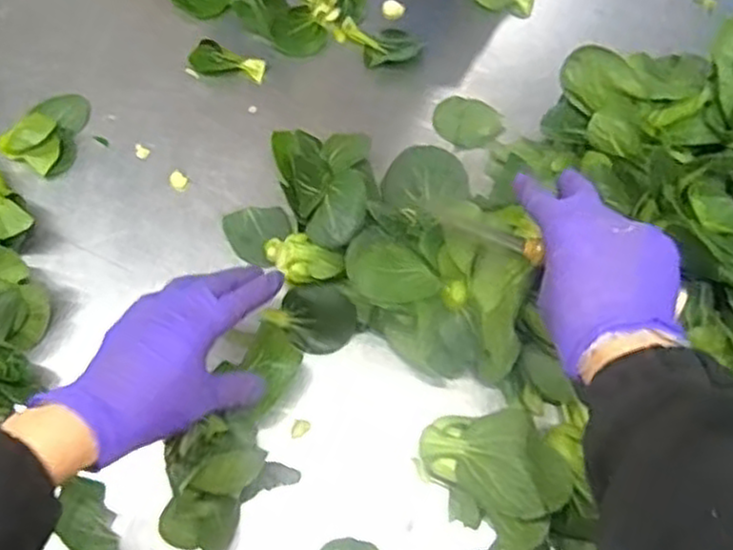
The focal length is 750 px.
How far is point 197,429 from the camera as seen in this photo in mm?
497

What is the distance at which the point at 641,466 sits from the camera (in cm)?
35.0

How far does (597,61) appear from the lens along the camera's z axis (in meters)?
0.586

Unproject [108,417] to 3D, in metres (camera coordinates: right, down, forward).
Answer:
(-0.151, 0.082, 0.426)

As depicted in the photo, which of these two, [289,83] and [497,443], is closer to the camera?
[497,443]

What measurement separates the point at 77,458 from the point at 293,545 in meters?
0.200

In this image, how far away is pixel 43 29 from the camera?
2.396 feet

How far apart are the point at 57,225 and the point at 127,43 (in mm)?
209

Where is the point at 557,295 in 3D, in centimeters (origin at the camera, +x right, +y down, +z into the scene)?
(11.2, 1.2, 45.6)

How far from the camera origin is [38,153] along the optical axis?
2.105 feet

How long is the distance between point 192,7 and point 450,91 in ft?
0.899

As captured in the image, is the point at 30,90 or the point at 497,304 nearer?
the point at 497,304

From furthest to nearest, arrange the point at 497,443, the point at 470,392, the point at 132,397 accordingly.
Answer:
the point at 470,392 > the point at 497,443 > the point at 132,397

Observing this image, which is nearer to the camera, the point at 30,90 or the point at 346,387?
the point at 346,387

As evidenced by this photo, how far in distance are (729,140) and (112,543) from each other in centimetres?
53.6

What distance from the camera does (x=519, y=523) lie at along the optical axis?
51.4 centimetres

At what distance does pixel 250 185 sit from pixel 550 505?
1.167 ft

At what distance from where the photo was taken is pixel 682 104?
0.571 m

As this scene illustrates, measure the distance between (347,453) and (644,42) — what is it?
0.476 m

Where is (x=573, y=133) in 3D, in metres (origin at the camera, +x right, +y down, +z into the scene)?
(0.167, -0.116, 0.619)

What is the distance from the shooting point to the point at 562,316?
0.447 m

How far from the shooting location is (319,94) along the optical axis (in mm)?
699

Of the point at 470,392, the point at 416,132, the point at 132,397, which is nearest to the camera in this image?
the point at 132,397
